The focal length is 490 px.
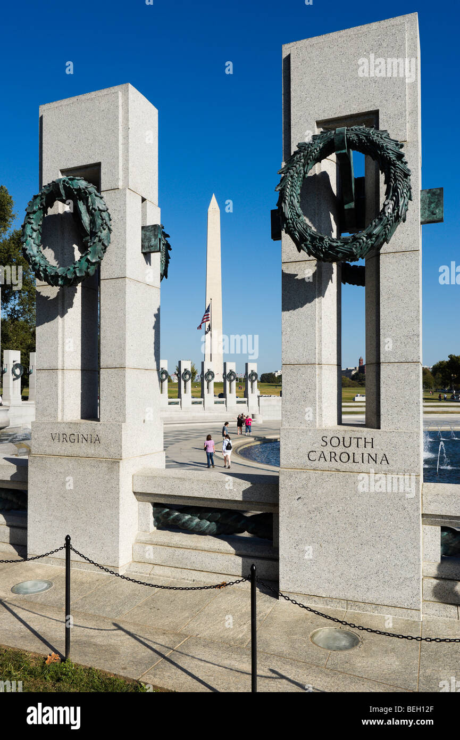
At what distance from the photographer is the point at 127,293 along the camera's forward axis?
7.62 m

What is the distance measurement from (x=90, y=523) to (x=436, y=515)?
4.88 meters

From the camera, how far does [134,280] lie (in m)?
7.79

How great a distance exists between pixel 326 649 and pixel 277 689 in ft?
3.03

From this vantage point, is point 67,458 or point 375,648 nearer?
point 375,648

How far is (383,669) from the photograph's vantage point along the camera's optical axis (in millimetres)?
4801

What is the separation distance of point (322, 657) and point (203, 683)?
1257 millimetres

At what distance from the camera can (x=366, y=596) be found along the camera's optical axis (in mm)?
6027

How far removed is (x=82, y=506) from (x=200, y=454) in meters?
15.8

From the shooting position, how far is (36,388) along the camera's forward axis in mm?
8359

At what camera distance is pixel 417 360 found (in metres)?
6.02

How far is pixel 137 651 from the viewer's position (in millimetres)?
5117

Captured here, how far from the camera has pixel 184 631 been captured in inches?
218

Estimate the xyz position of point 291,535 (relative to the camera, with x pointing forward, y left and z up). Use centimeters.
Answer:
(640, -79, -214)

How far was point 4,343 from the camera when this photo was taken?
45906mm

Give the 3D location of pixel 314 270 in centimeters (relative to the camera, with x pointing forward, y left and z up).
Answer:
(659, -112, 132)

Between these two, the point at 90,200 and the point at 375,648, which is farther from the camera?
the point at 90,200

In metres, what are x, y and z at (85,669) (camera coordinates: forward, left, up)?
(4.72, 1.38, -2.85)

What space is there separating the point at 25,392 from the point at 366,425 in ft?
208

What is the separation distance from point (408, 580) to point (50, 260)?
278 inches

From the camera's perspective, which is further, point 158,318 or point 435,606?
point 158,318
